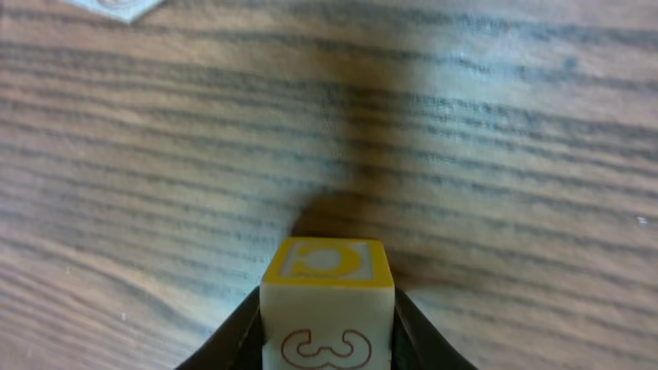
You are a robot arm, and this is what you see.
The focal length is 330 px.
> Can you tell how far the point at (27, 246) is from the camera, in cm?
Roughly 11.8 cm from the viewpoint.
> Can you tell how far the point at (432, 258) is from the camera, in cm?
Roughly 9.9 cm from the viewpoint.
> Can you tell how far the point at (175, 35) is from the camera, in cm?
Roughly 9.4 cm from the viewpoint.
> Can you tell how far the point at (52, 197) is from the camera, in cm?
Roughly 11.2 cm from the viewpoint.
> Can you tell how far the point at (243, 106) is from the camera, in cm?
Roughly 9.6 cm from the viewpoint.
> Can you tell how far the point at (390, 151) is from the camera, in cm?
Roughly 9.3 cm from the viewpoint.
